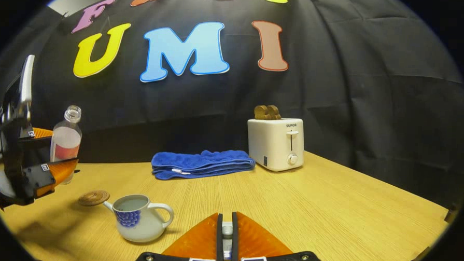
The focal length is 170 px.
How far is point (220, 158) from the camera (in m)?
0.56
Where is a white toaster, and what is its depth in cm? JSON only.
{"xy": [276, 144], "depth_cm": 45.2}
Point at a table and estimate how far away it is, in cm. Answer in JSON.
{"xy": [333, 221], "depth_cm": 19.1}
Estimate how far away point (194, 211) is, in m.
0.28
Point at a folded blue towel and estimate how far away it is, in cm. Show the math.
Position in the image: (202, 163)
Opposite edges: (151, 166), (255, 162)
Apparent size = sqrt((255 - 151)**2 + (166 - 162)**2) = 104 px
Actual size ~ 33.8 cm
Depth = focal length * actual size / apparent size = 170 * 33.8 / 104 = 55.2 cm
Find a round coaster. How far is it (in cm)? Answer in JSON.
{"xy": [94, 197], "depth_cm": 29.8}
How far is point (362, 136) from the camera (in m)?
0.51
